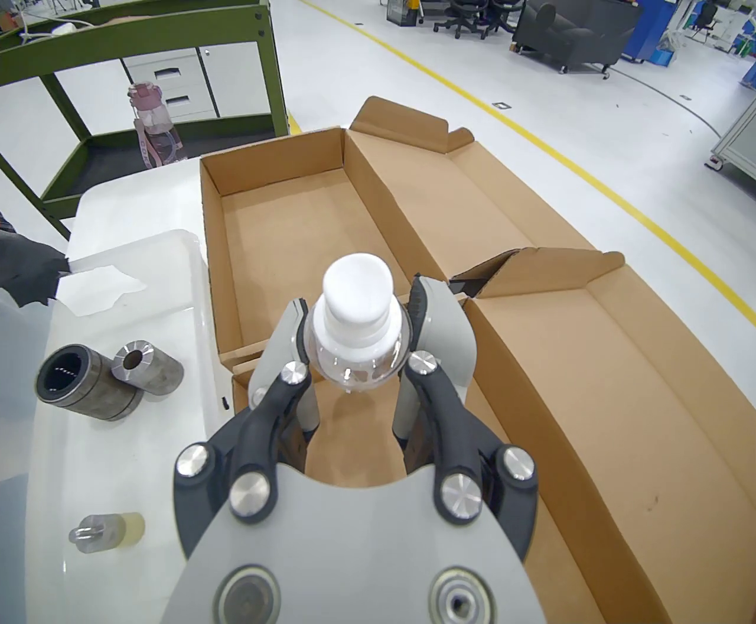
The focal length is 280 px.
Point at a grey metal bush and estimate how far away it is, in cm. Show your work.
Location: (147, 367)
Edge pixels: (117, 353), (180, 383)
Size in pixels = √((180 - 117)² + (383 - 353)²) = 70 px
Real size ≈ 6.1 cm
Depth = focal length · real size / size in pixels = 280 · 6.1 / 70 = 24.4 cm
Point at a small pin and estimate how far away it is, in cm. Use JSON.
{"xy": [106, 532], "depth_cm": 18.2}
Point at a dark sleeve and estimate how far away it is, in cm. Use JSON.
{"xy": [88, 384], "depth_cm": 21.7}
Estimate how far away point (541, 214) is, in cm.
41.2
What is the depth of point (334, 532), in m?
0.052
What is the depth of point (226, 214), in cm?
41.5
